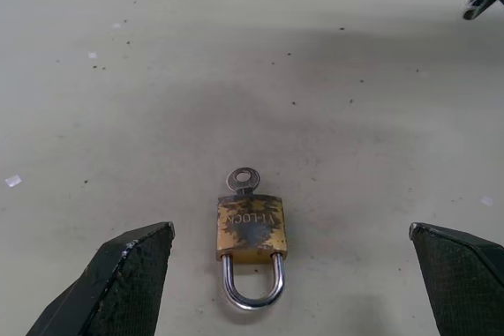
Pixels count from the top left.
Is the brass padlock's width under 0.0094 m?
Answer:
No
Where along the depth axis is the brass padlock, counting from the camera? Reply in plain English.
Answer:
Estimated at 0.116 m.
